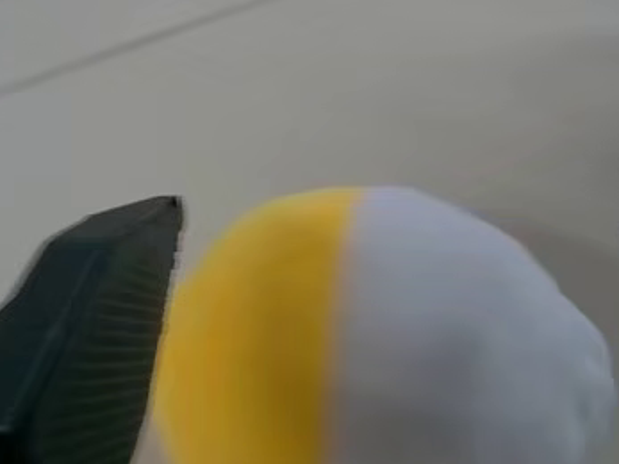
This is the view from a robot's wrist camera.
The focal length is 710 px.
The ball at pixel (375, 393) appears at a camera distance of 11 centimetres.
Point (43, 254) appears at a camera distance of 8 centimetres.
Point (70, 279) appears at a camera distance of 7 centimetres.
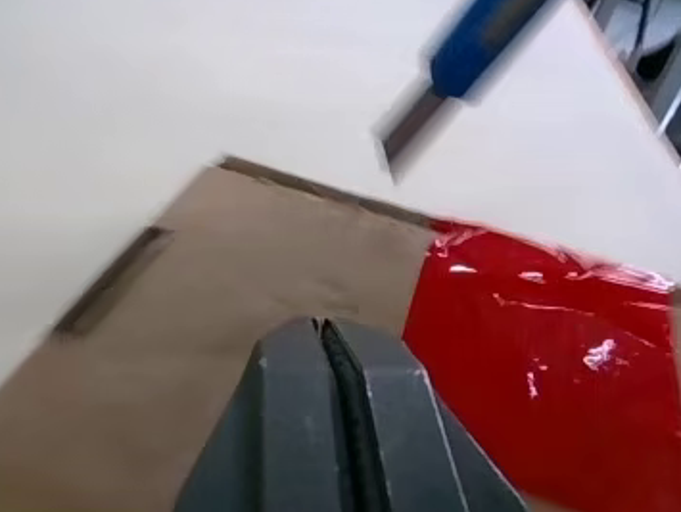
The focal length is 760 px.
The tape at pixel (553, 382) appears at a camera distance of 12 centimetres.
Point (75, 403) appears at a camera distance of 10 centimetres.
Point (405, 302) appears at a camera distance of 13 centimetres.
